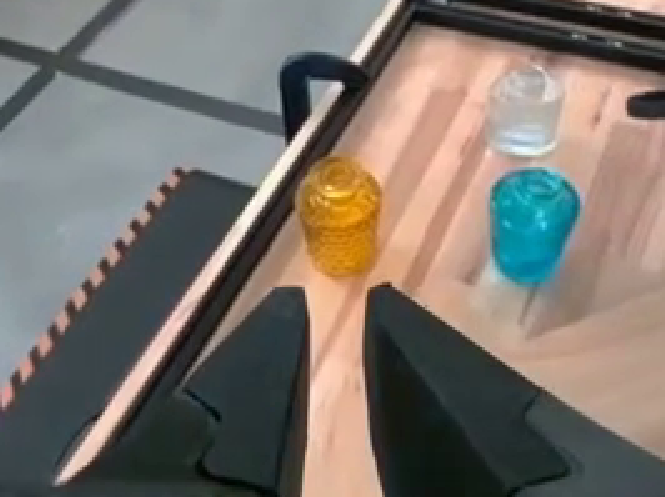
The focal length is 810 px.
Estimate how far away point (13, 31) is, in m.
2.600
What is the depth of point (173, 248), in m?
1.847
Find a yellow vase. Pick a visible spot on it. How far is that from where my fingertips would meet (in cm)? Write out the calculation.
Where the fingertips would meet: at (345, 326), depth ≈ 11.0 cm
Yellow vase: at (341, 191), depth ≈ 66.1 cm
Ahead = object depth − fingertip depth = 66.1 − 11.0 = 55.1 cm
Right of the fingertips ≈ 4.8 cm
Down from the fingertips ≈ -1.4 cm
Distance = √(ahead² + right² + down²) = √(55.1² + 4.8² + (-1.4)²) = 55.3 cm
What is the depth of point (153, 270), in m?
1.808
